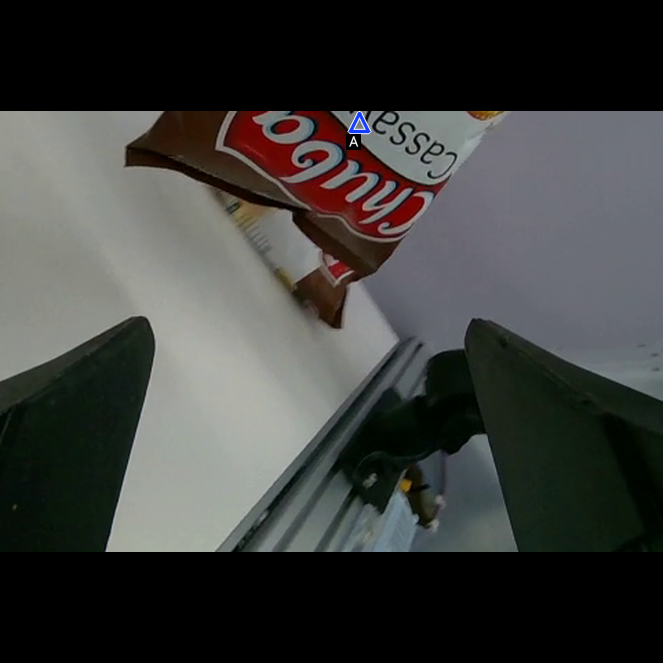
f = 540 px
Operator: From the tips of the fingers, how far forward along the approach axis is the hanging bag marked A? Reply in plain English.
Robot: Only counting the approach direction, the hanging bag marked A is forward of the fingertip plane by 5.4 inches.
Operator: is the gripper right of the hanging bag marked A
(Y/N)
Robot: N
